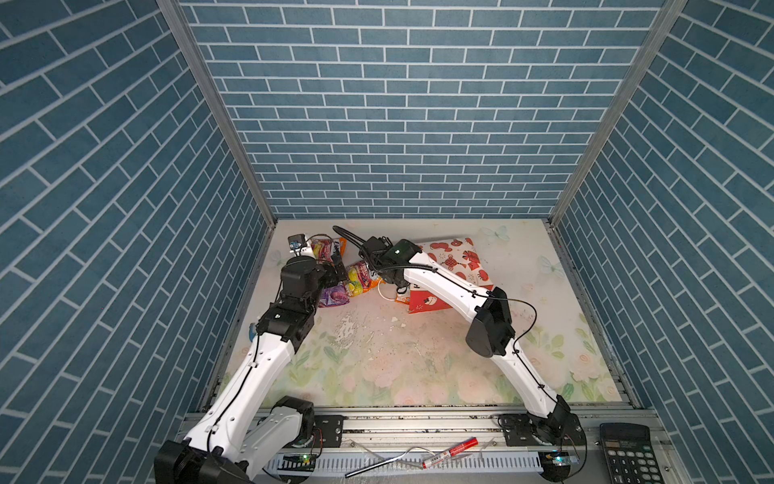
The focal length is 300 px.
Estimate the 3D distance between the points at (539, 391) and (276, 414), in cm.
55.6
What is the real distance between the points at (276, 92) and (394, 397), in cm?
94.8
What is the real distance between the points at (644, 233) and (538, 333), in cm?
40.7
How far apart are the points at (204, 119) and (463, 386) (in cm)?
107.8
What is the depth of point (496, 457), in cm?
71.8
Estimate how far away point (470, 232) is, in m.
1.228
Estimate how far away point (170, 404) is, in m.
0.722
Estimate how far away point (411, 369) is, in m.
0.859
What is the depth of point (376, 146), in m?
1.024
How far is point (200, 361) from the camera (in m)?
0.833
